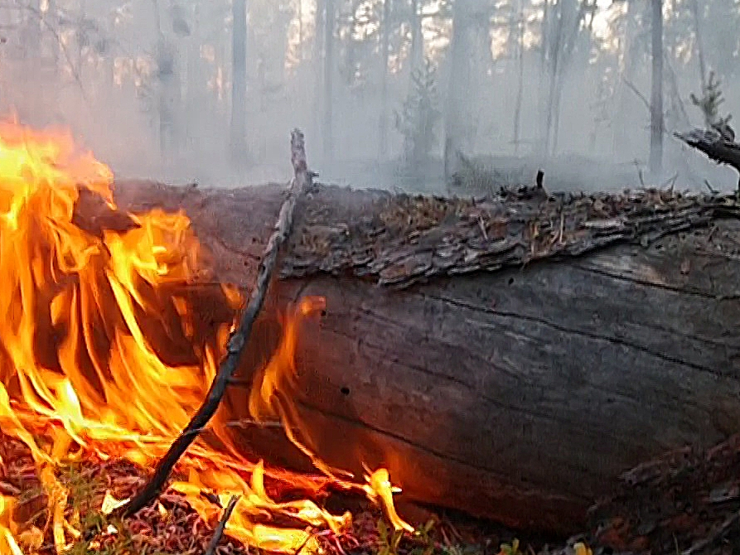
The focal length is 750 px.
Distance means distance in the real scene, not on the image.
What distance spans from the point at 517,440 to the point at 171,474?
4.00ft

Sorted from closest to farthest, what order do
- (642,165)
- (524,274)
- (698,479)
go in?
(698,479), (524,274), (642,165)

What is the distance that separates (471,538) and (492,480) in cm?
25

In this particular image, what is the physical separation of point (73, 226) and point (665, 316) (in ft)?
7.34

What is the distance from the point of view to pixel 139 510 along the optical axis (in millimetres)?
2437

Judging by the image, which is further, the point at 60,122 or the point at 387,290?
the point at 60,122

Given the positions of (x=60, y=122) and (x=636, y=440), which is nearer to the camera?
(x=636, y=440)

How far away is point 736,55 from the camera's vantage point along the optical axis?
1918 centimetres

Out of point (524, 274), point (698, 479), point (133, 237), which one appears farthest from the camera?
point (133, 237)

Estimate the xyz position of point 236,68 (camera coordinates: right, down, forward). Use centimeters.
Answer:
(-311, -486, 1766)

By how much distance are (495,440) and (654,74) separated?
1574cm

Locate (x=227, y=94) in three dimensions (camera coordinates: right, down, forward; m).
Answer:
(-3.28, -4.20, 17.44)

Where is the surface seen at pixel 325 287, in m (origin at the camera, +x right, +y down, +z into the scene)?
(-0.16, 0.04, 2.68)

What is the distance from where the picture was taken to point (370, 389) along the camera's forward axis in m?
2.60

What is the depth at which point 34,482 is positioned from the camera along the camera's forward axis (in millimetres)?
2659

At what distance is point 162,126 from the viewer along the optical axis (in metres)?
14.8

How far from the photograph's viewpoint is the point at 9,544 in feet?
6.87

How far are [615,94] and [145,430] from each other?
20.1 meters

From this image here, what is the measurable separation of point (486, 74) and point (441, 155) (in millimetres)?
3962

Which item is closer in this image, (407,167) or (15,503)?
(15,503)

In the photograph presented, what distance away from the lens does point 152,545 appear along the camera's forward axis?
2.30 meters

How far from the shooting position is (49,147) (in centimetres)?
336

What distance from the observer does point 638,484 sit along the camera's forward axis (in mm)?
2154
